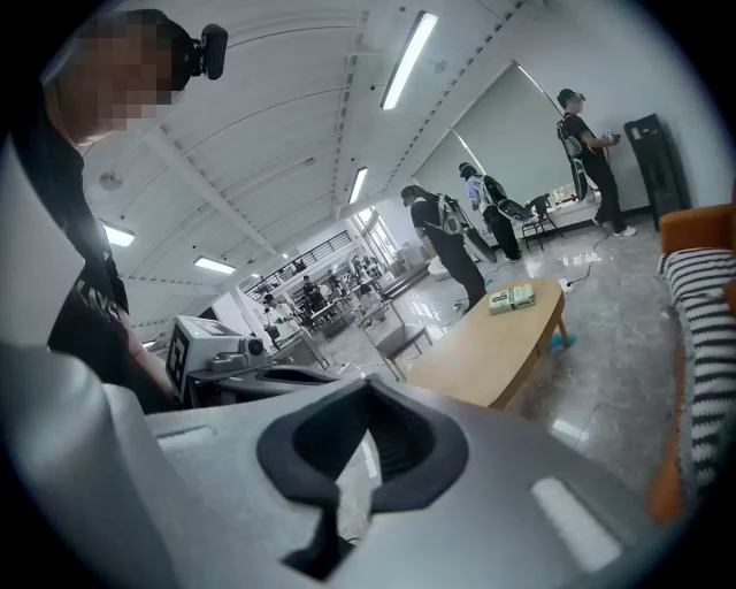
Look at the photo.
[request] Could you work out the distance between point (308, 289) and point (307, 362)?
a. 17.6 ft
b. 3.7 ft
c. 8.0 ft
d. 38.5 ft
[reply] c. 8.0 ft
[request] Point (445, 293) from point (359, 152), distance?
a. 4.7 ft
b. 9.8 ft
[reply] b. 9.8 ft
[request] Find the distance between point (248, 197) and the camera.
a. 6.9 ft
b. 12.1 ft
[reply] a. 6.9 ft
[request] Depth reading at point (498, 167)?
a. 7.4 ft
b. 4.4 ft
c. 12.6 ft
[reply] a. 7.4 ft
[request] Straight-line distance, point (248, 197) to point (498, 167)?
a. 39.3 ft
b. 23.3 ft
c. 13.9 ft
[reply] c. 13.9 ft
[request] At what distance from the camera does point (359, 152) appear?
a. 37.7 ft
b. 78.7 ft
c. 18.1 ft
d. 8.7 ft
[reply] d. 8.7 ft
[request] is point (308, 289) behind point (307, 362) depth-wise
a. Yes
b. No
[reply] a. Yes
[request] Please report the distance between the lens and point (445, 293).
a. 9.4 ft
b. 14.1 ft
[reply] a. 9.4 ft
